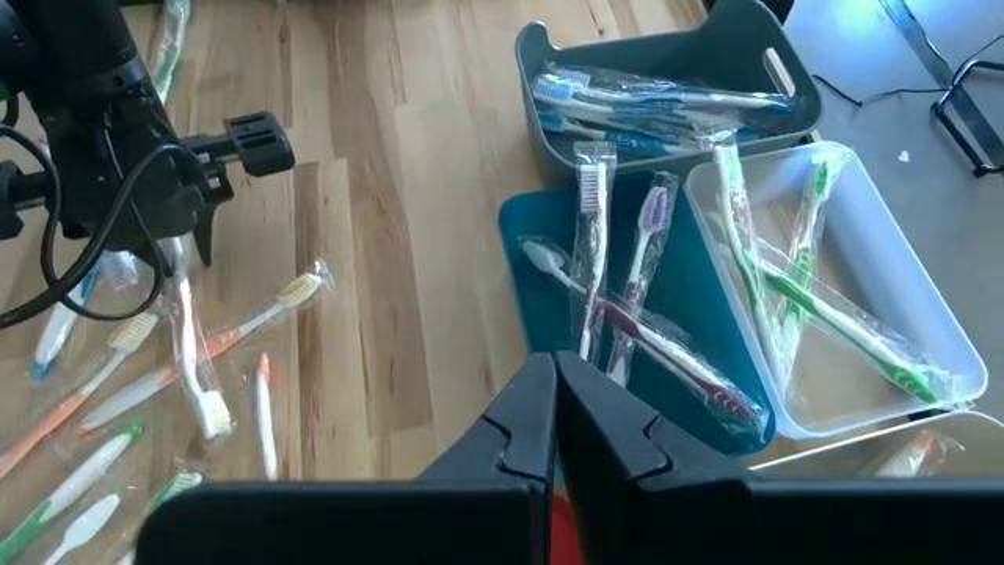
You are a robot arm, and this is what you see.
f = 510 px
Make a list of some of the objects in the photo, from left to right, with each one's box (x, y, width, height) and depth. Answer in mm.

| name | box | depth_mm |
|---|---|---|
| green toothbrush | [0, 421, 144, 144] | 314 |
| blue toothbrush | [30, 267, 69, 114] | 351 |
| teal plastic bin | [499, 174, 276, 281] | 329 |
| teal plastic bin | [515, 0, 307, 185] | 412 |
| blue toothbrush | [538, 110, 148, 45] | 416 |
| blue toothbrush | [538, 71, 256, 42] | 402 |
| white plastic bin | [686, 143, 301, 296] | 350 |
| green toothbrush | [712, 141, 69, 237] | 323 |
| white plastic bin | [751, 411, 253, 68] | 265 |
| green toothbrush | [761, 262, 179, 141] | 286 |
| green toothbrush | [778, 152, 68, 231] | 351 |

